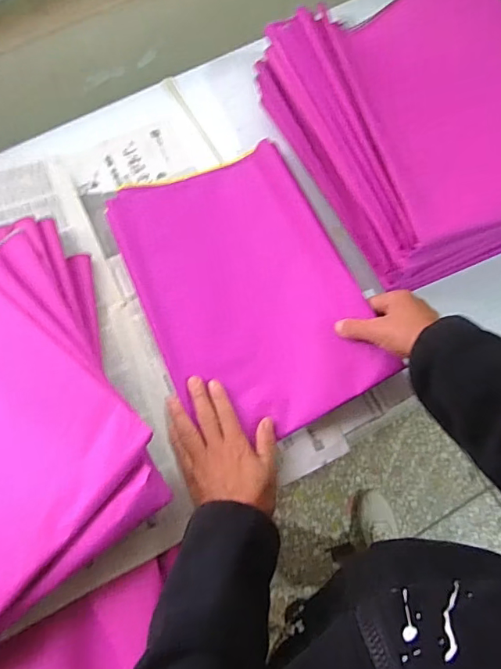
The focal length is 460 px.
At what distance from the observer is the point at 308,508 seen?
51.80 inches

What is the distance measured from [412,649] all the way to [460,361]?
0.681 feet

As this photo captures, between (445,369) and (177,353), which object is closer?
(445,369)

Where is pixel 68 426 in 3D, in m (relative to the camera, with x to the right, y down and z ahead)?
(-0.178, 0.089, 0.463)

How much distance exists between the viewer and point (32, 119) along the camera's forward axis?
0.694m

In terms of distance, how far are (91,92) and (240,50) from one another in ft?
0.805

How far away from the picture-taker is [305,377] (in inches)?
20.90

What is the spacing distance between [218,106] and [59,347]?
1.409 feet

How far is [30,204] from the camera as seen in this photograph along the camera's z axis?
615 millimetres

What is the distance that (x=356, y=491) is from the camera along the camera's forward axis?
1320 mm

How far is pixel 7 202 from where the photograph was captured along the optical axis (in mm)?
611

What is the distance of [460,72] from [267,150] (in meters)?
0.244

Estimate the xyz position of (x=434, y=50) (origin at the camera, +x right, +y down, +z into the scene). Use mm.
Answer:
(211, -325, 510)

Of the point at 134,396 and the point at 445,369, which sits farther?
the point at 134,396

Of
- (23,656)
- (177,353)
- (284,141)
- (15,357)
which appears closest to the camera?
(23,656)

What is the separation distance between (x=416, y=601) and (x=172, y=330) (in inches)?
14.33

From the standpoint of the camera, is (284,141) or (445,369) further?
(284,141)

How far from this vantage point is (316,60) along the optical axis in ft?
1.748

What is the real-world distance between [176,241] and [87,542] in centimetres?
35.1

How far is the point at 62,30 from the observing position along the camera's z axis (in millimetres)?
658

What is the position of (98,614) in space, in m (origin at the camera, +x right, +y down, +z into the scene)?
(-0.138, 0.255, 0.441)

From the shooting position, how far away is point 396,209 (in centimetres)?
46.9

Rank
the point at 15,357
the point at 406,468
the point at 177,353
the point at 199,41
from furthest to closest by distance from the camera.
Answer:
the point at 406,468 → the point at 199,41 → the point at 177,353 → the point at 15,357
